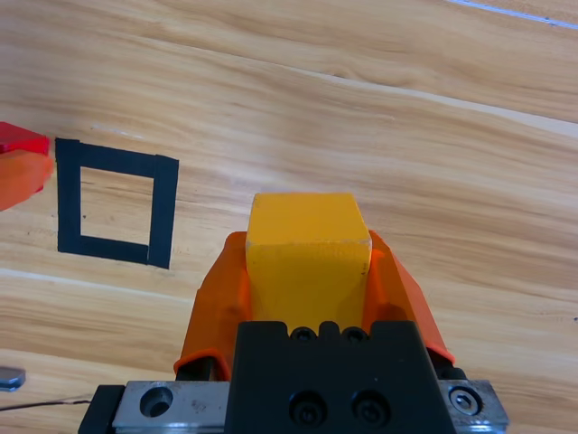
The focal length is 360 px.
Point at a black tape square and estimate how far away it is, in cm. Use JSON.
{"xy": [75, 154], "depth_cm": 29.3}
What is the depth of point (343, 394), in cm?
6.6
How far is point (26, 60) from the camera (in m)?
0.270
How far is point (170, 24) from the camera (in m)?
0.262
